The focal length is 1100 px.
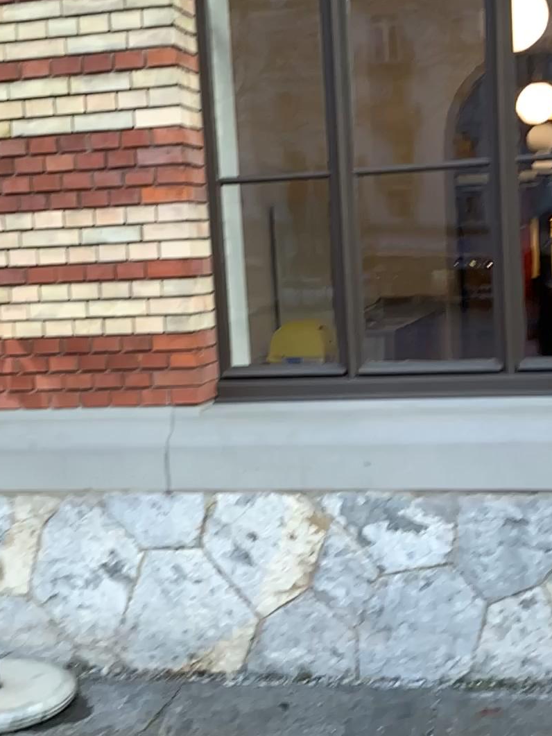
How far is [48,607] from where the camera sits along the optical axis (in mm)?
4348

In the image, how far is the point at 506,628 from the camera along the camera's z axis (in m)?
3.89

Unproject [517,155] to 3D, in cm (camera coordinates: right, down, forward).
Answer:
(90, -79, 406)

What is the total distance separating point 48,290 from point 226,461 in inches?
38.6

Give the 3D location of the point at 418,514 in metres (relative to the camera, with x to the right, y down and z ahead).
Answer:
(0.51, 0.52, 3.91)

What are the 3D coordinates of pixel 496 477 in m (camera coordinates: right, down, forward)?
(0.77, 0.38, 3.84)

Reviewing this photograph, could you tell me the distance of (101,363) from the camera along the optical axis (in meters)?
4.30

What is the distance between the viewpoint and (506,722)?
3625 mm

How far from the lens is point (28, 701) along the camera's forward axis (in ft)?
12.9

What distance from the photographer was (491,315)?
415cm

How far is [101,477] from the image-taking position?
4.22 m

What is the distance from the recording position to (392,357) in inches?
167

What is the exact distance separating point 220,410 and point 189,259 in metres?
0.59

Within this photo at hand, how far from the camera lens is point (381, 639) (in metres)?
4.02
